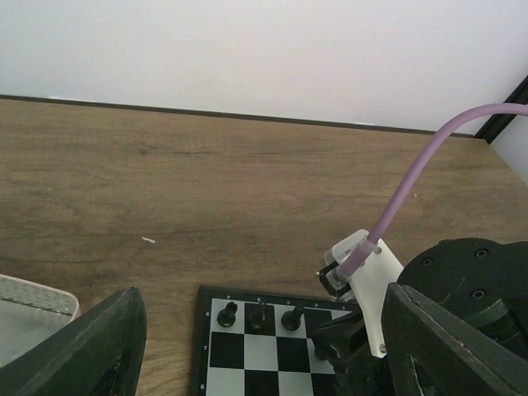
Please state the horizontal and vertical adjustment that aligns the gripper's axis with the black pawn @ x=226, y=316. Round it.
1 inch to the left, then 8 inches down
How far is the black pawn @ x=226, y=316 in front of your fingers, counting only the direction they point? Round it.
About 7 inches
